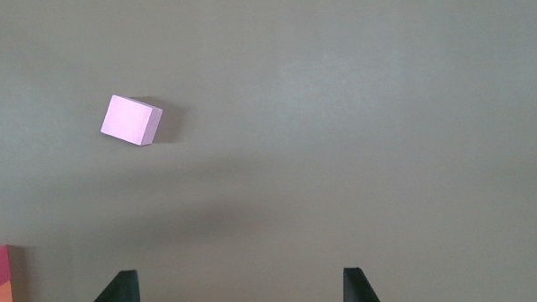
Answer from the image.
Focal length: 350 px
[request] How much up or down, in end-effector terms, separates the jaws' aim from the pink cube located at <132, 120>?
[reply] 5.7 cm up.
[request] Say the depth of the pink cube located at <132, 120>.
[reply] 51.4 cm.
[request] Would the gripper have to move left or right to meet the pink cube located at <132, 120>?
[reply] Left.
